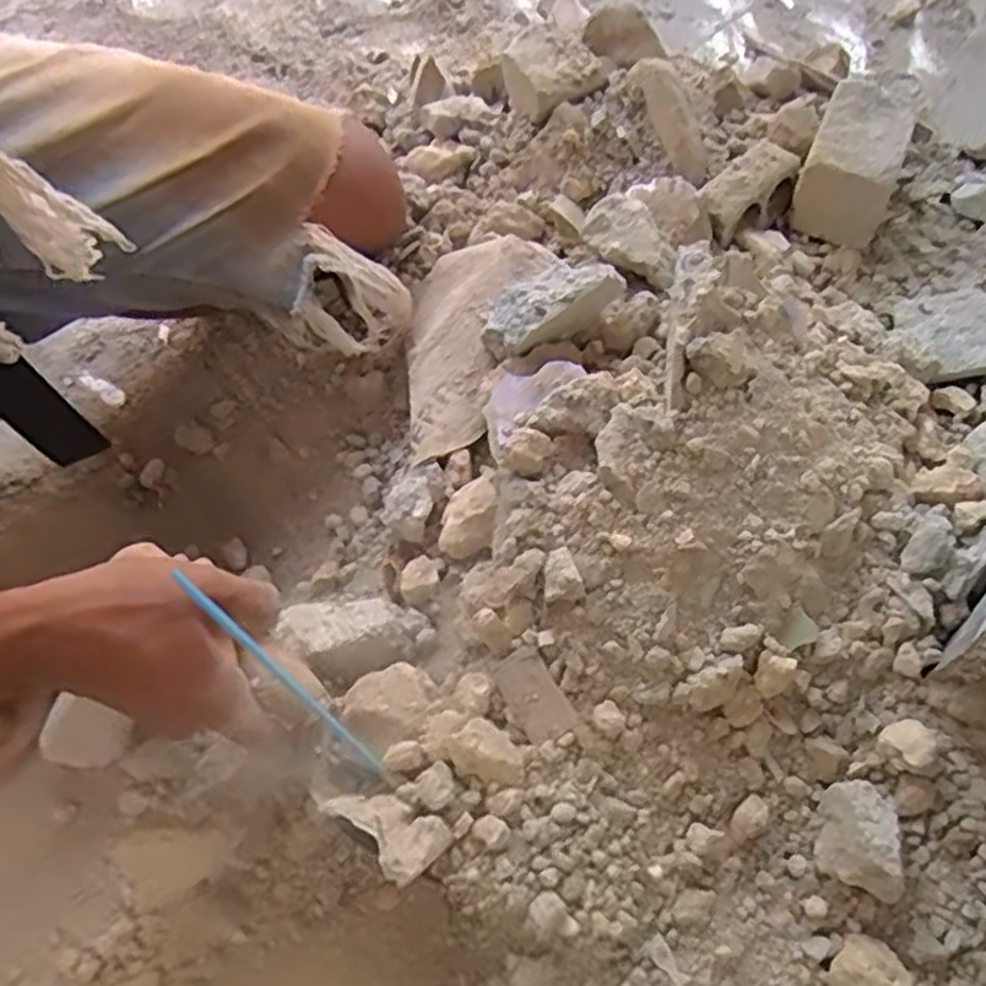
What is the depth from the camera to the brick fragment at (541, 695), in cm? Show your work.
Edge pixels: (503, 659), (556, 738)
Real size parallel to the image plane ≈ 4.9 cm
Apparent size = sqrt((556 - 503)^2 + (738 - 659)^2) = 95 px
Focal length ≈ 800 px
Distance = focal length * real size / apparent size = 800 * 4.9 / 95 = 41.3 cm
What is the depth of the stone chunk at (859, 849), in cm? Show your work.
Edge pixels: (860, 779), (860, 890)
Real size parallel to the image plane ≈ 5.9 cm
Apparent size = 890 - 779 = 111 px
Distance = focal length * real size / apparent size = 800 * 5.9 / 111 = 42.5 cm
